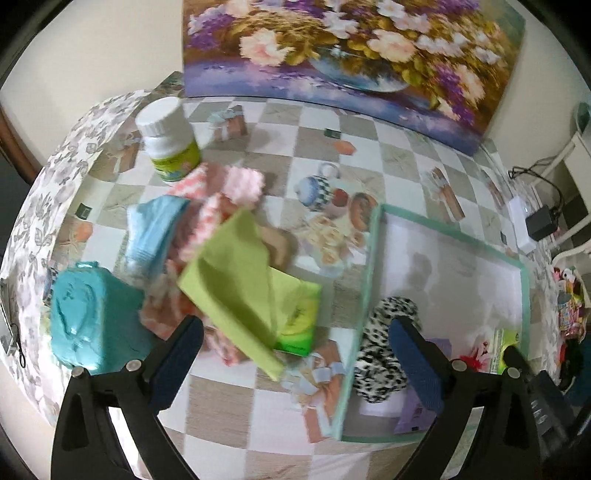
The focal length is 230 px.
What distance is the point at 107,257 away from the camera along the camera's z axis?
20.3 cm

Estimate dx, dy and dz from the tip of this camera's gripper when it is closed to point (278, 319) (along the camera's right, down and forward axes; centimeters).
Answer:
(-1.3, 1.8, 4.6)

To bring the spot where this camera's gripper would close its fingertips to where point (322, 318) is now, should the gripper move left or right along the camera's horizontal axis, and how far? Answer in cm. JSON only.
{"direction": "right", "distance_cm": 2.6}

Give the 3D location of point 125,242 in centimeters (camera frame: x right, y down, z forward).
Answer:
(-20.0, -1.3, 21.4)

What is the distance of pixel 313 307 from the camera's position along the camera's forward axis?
18.6 centimetres

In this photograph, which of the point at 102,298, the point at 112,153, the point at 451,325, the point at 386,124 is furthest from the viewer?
the point at 386,124

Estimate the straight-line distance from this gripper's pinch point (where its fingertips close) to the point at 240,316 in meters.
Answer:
0.056

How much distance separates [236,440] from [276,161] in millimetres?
315

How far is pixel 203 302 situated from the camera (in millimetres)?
157

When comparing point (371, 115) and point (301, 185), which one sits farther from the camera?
point (371, 115)

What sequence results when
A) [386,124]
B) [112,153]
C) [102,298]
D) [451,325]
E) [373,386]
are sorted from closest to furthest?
[102,298] → [373,386] → [451,325] → [112,153] → [386,124]

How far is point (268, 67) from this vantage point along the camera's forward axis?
280mm

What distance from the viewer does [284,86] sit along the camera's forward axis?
30.9cm

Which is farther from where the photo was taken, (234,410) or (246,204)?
(246,204)

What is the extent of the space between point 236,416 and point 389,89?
491 mm

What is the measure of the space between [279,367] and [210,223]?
0.446ft

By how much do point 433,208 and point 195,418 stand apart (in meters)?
0.372

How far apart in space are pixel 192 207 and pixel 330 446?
273 mm

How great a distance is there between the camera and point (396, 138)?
31.3cm

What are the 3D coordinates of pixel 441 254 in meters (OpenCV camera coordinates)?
(0.181, 0.002, 0.237)

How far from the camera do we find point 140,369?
6.1cm

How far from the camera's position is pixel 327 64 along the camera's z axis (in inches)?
10.53

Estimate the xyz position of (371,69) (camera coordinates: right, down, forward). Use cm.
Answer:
(12.4, -29.8, 26.0)

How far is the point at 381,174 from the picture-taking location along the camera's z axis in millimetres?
276

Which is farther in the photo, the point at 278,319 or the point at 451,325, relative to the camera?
the point at 451,325

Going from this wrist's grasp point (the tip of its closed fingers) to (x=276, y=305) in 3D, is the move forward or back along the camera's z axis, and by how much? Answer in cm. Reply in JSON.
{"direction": "forward", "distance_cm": 4.9}

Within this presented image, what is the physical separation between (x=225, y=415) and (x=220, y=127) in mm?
365
